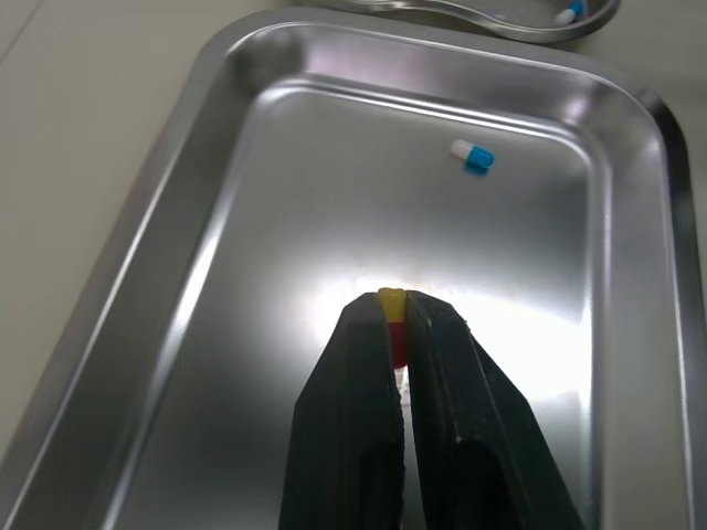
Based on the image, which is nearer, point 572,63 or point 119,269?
point 119,269

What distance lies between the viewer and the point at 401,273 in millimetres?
176

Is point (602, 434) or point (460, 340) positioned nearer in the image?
point (460, 340)

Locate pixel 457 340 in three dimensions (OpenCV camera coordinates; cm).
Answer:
(1.7, 1.3, 7.4)

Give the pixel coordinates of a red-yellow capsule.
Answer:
[393, 324]

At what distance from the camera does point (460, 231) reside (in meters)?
0.18

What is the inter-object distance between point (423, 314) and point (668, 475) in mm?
113

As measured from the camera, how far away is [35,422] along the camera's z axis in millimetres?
127

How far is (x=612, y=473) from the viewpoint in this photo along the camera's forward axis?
0.479ft

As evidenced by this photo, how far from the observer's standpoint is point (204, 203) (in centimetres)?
17.7

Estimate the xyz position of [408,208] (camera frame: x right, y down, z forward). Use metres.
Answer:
(0.023, -0.025, 0.188)

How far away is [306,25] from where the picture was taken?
0.19 meters

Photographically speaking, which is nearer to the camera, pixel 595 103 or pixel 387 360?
pixel 387 360

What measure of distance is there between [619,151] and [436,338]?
0.537ft

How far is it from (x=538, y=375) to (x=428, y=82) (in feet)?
0.45

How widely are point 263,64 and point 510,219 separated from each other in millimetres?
131

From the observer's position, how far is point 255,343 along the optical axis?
16.3 cm

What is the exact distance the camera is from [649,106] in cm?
18.2
